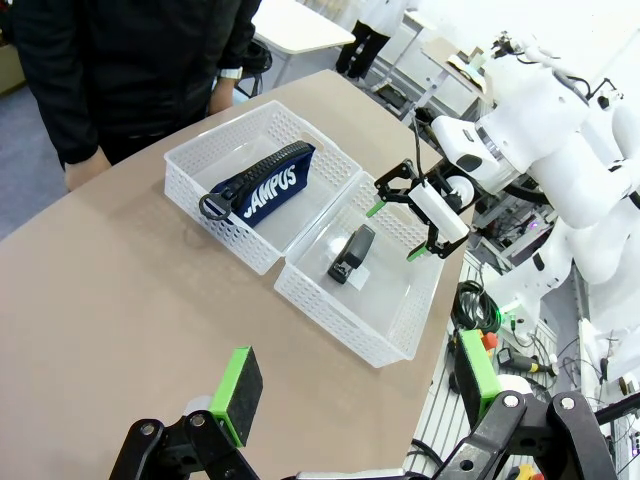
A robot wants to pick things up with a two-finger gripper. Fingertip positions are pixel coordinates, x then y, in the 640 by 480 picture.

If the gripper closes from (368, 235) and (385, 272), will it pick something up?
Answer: No

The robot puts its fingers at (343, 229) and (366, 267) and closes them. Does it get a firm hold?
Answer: Yes

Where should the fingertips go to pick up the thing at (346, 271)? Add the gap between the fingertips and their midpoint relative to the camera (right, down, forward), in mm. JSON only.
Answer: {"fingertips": [[332, 240], [367, 270]], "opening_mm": 76, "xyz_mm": [48, 15, 595]}

